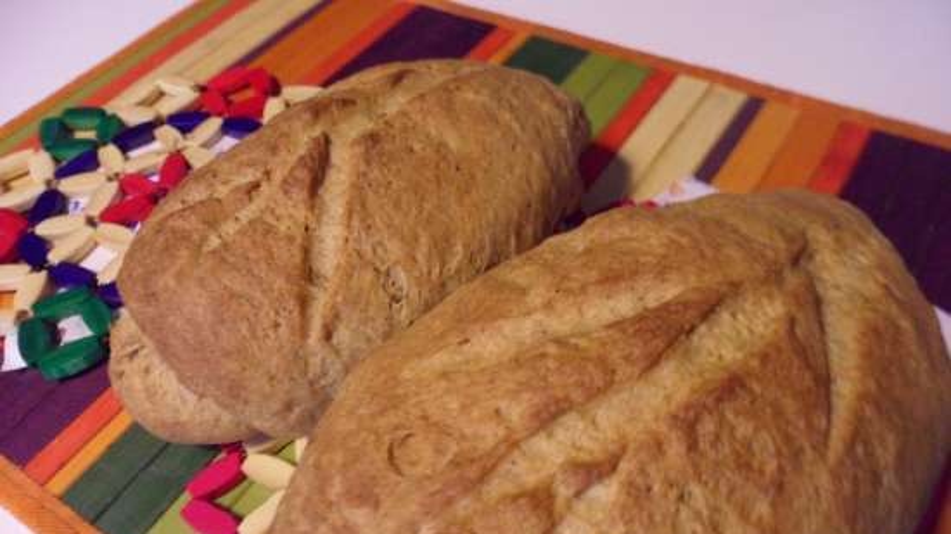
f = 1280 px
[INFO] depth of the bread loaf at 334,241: 49.8cm
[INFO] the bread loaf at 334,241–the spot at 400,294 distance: 3.3cm
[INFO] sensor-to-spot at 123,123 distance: 66.9cm
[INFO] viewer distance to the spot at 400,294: 50.1cm
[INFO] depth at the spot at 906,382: 45.9cm
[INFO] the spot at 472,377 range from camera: 44.2cm
